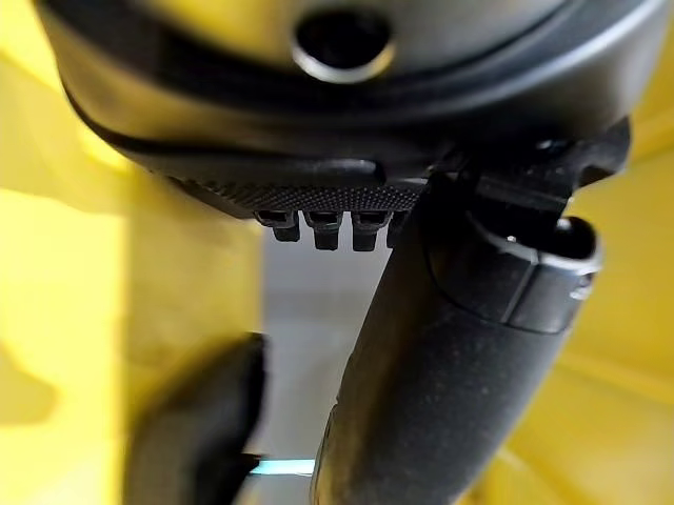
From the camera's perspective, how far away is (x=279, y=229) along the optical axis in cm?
13.9

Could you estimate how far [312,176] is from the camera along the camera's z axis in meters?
0.060

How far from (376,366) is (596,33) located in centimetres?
6.2

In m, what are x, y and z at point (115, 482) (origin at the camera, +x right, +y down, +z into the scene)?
(-0.143, 0.131, 0.191)

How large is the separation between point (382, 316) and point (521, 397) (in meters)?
0.030

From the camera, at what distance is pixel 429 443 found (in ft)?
0.215

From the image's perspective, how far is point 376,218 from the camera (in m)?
0.120

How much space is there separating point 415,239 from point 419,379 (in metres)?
0.027

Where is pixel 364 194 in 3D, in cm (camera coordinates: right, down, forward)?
(0.3, -1.7, 7.5)

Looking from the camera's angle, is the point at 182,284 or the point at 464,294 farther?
the point at 182,284

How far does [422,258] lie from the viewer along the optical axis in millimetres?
58

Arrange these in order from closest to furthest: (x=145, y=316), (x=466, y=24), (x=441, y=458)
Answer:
1. (x=466, y=24)
2. (x=441, y=458)
3. (x=145, y=316)

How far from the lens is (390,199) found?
0.251 feet

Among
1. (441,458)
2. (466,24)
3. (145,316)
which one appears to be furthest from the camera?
(145,316)

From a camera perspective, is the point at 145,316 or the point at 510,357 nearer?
the point at 510,357

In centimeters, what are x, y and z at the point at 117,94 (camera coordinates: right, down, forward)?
(-3.3, -2.4, 4.5)

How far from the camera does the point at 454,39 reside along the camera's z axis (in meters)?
0.040

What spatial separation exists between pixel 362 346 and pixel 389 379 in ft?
0.036

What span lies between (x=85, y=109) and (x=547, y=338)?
3.36 inches

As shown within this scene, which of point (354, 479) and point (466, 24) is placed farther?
point (354, 479)

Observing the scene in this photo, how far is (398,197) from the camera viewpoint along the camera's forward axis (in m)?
0.074

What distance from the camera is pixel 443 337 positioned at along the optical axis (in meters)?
0.058

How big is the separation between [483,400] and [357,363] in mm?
27
